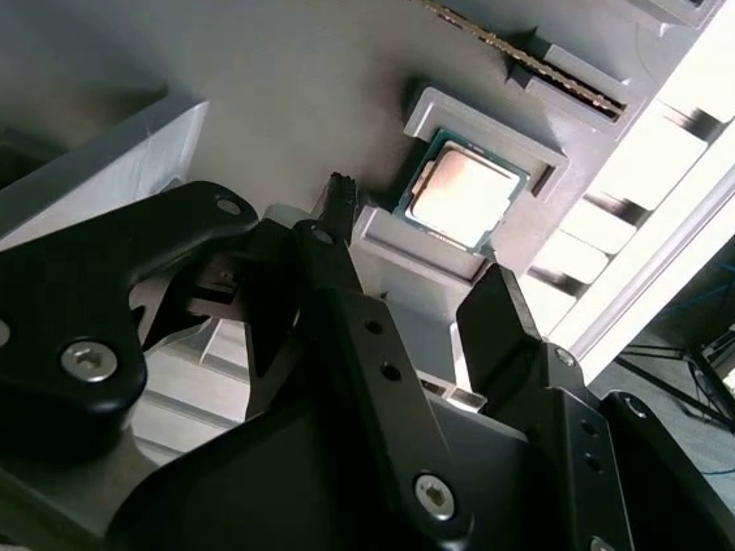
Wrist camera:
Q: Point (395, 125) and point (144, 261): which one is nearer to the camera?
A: Point (144, 261).
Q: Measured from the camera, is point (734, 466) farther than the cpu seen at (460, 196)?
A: Yes.
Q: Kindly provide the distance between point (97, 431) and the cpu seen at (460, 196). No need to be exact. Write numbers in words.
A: Fifteen centimetres.
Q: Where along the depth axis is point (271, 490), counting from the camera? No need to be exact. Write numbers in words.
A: Six centimetres.
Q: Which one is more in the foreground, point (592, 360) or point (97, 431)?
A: Point (97, 431).
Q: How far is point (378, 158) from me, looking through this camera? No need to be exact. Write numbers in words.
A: Twenty centimetres.
